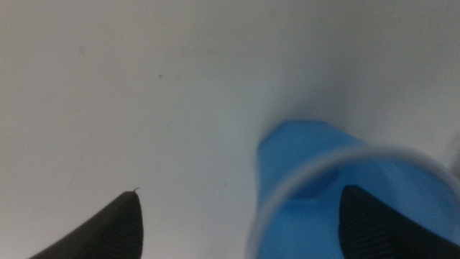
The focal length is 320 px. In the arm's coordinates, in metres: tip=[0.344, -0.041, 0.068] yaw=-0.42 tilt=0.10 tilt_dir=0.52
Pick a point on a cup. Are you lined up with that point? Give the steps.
Cup: at (315, 179)
Spot straight below the gripper: (232, 154)
Gap right in the image ≈ 0.045 m
Gap up in the image ≈ -0.017 m
Image right, in the arm's axes = (cos(yaw), sin(yaw)) = (cos(-0.42), sin(-0.42)) = (0.913, -0.408)
Image up, in the arm's axes = (-sin(yaw), cos(yaw)) = (0.408, 0.913)
Move = gap right × image right + gap up × image up = 0.045 × (0.913, -0.408) + (-0.017) × (0.408, 0.913) = (0.034, -0.034) m
Target = tip + move = (0.344, -0.041) + (0.034, -0.034) = (0.378, -0.075) m
Distance to move = √(0.034² + (-0.034)²) = 0.048 m
Lined up (within 0.02 m)? 0.048 ≥ 0.02, so no
